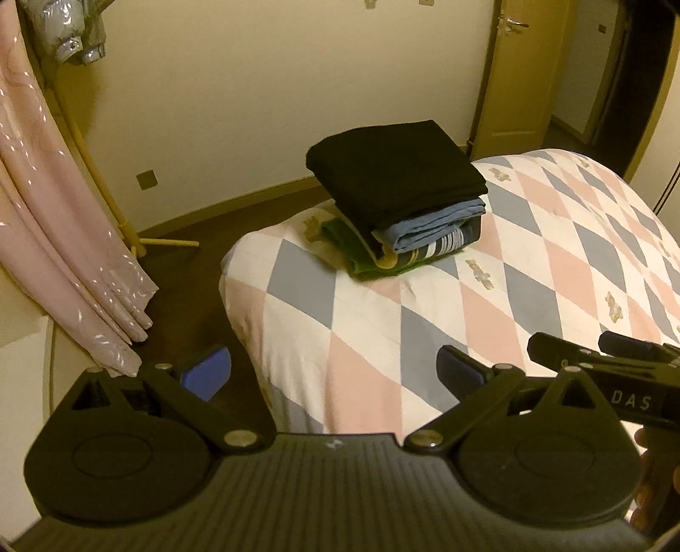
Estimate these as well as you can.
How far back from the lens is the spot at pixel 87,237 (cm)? 71.5 centimeters
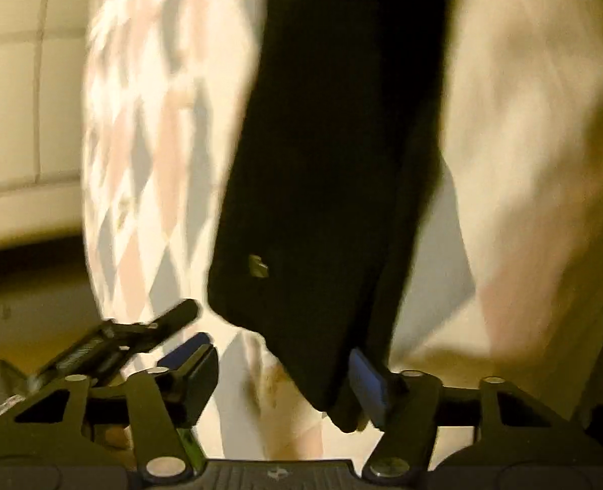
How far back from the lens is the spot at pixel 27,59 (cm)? 149.1 centimeters
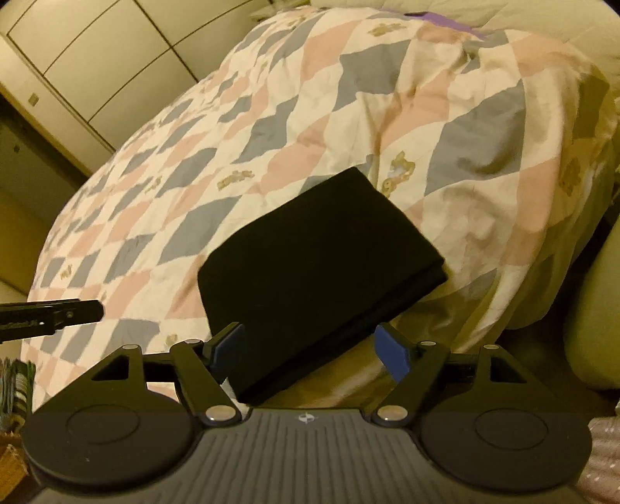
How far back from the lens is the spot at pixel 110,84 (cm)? 142.5 centimeters
